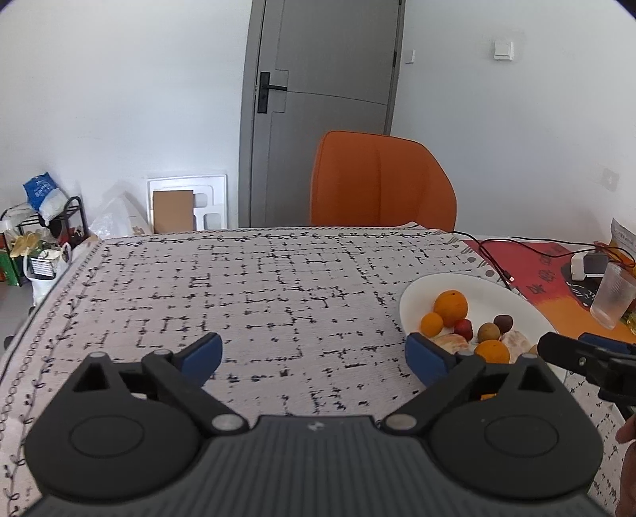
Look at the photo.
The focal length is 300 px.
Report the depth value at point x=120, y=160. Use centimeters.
Looks like 131.8 centimeters.
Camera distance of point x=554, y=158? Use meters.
Point x=554, y=158 sits about 0.662 meters away.
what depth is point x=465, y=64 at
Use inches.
The camera is 37.2 inches from point x=465, y=64.
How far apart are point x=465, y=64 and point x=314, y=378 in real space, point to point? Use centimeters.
About 136.7 centimeters.
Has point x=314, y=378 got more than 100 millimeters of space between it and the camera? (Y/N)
Y.
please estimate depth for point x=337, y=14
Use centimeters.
Depth: 120.1 centimeters.
